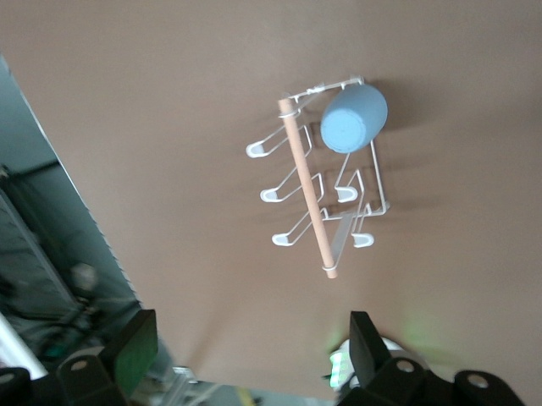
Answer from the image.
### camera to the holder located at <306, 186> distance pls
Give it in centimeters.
It's 40.9 centimeters away.

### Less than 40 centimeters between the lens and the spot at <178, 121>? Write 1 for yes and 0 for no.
0

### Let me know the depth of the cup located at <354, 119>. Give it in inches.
It's 14.4 inches away.

